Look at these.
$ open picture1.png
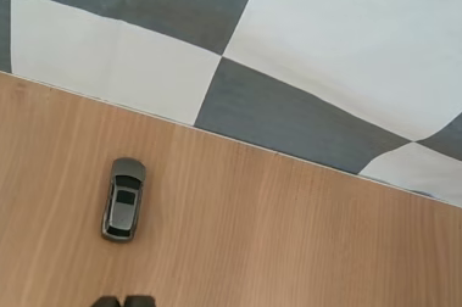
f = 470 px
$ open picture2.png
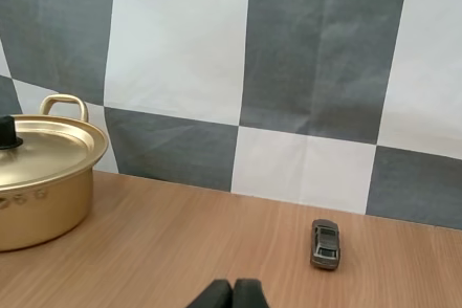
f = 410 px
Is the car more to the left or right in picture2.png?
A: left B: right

B

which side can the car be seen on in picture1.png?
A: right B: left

B

